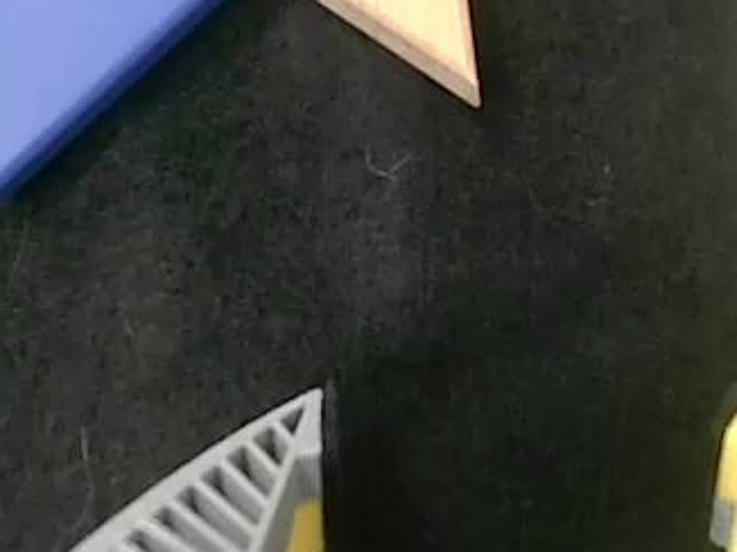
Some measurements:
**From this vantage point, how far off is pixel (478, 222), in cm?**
It's about 13.6 cm away.

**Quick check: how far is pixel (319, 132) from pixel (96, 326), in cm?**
About 3.9 cm.

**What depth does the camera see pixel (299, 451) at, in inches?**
Somewhere near 4.4 in.

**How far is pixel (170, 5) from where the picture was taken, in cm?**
It's 13.3 cm away.

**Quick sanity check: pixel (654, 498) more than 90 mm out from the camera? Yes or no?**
yes

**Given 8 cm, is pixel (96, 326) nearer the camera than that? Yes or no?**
no

